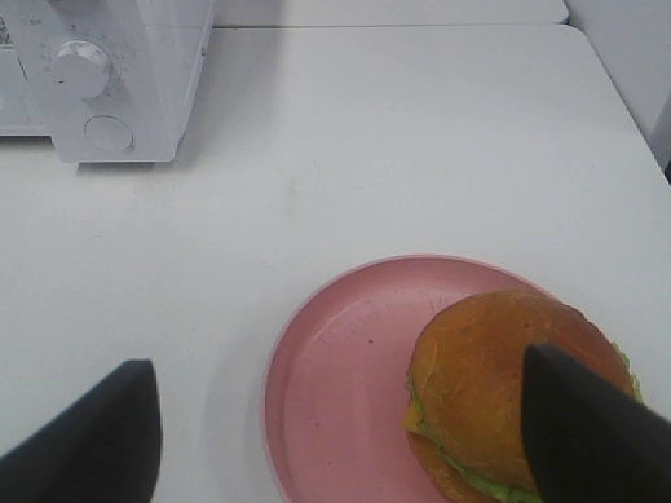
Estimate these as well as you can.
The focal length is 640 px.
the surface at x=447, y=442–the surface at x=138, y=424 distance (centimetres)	23.4
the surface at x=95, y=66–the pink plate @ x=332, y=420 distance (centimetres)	28.4
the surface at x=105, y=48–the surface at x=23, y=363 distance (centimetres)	21.8
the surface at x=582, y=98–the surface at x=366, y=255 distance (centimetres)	29.5
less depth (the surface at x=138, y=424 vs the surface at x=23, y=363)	surface at x=138, y=424
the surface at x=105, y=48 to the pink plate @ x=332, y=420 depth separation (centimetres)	6.1
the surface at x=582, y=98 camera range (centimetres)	61.8
